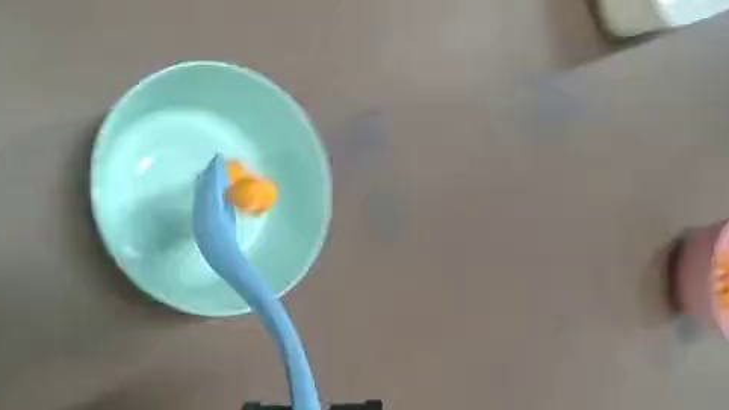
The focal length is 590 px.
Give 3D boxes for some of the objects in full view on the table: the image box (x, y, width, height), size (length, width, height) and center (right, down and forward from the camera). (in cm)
mint green bowl: [91, 61, 240, 255]; [11.8, 11.3, 4.4]; [-7.9, -0.7, 29.6] cm

